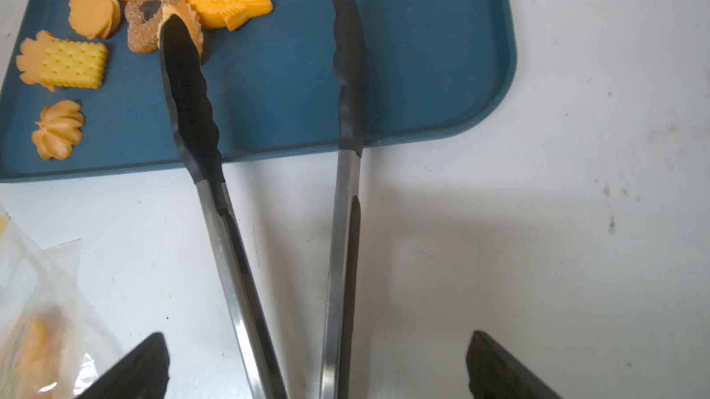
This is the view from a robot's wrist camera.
Which sideways move, left or right, lines the gripper up with the orange fish cookie at pixel (227, 2)?

left

Which vertical direction in image space decreases the gripper's distance from the orange fish cookie at pixel (227, 2)?

up

